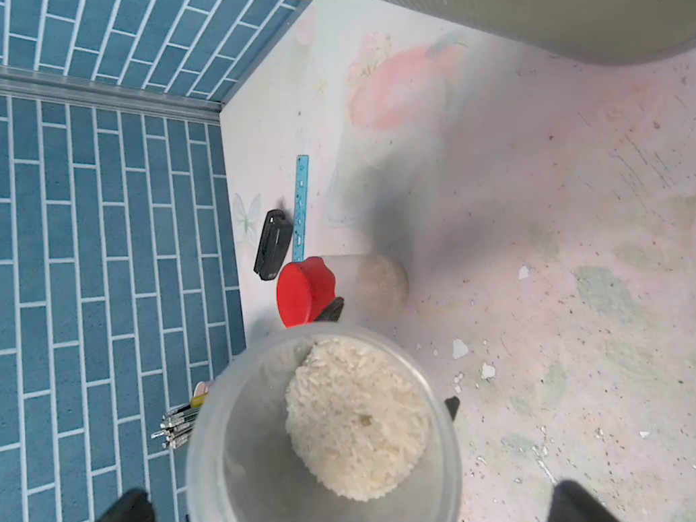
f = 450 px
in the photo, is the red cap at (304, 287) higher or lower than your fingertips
higher
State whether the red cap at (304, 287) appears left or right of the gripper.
left
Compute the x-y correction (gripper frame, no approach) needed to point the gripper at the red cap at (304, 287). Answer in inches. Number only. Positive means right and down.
-1.4, 5.3
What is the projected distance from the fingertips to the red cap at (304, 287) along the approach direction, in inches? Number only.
11.8
